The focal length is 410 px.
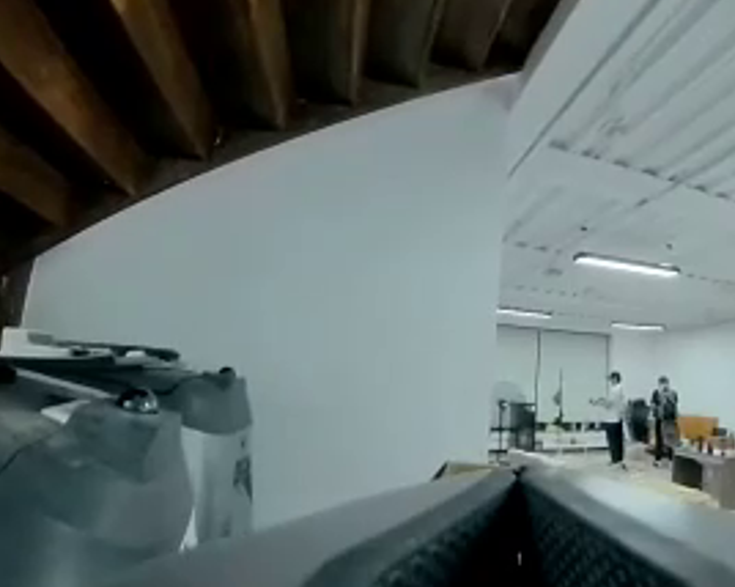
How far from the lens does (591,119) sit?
1.928m

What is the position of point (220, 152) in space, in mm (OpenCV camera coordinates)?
(-532, -482, 1464)

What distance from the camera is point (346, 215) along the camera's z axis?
1.524 meters

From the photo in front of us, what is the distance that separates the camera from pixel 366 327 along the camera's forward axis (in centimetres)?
151.4

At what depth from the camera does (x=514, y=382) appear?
15.448 ft

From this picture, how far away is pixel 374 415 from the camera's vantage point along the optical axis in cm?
149.6

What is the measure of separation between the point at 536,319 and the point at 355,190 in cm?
369.3

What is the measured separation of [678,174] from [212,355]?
9.310ft

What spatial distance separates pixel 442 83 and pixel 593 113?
3.190 feet

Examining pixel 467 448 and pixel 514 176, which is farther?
pixel 514 176

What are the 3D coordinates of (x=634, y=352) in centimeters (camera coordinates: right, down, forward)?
(336.8, 82.6, 454.3)

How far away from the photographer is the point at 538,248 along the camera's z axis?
3.716 meters

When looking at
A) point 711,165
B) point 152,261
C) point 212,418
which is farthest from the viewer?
point 711,165

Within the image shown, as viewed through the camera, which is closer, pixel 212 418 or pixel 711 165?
pixel 212 418

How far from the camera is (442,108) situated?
1.590 metres

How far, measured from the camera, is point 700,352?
4.119 meters

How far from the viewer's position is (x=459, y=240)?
158.6 cm

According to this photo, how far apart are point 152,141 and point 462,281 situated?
1210 millimetres

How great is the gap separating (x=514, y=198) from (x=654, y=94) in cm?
145.0

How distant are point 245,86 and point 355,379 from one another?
1028mm

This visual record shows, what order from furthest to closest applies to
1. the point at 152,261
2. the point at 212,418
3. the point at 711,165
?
the point at 711,165
the point at 152,261
the point at 212,418

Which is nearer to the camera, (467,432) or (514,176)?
(467,432)

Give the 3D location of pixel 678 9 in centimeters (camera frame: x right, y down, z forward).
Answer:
(113.5, -114.5, 109.3)
